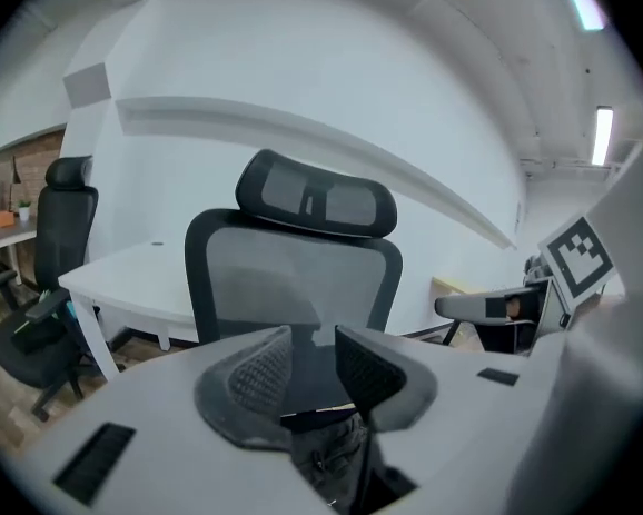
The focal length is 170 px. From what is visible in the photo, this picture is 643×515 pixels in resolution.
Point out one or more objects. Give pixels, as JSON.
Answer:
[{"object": "bag", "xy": [332, 452]}]

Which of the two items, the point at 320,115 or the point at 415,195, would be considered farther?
the point at 415,195

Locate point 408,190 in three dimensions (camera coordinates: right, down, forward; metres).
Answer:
(0.617, -0.458, 1.056)

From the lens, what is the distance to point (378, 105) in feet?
2.26

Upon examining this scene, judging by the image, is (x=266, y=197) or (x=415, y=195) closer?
(x=266, y=197)

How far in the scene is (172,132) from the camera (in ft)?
1.70

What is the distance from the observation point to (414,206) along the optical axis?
1.11 metres

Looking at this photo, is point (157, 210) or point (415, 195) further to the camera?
point (415, 195)

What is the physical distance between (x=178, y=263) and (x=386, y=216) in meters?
0.96

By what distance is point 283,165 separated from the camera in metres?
0.31

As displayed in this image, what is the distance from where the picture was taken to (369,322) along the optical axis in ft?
1.48

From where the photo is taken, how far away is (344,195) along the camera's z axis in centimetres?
37.5

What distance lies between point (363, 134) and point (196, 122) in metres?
0.85

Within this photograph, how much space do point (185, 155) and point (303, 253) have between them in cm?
82.0

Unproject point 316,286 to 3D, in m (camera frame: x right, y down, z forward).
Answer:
(-0.011, 0.068, 0.392)

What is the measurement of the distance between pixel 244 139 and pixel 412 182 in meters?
1.09

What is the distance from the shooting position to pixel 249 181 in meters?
0.26

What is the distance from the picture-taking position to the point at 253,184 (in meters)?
0.27
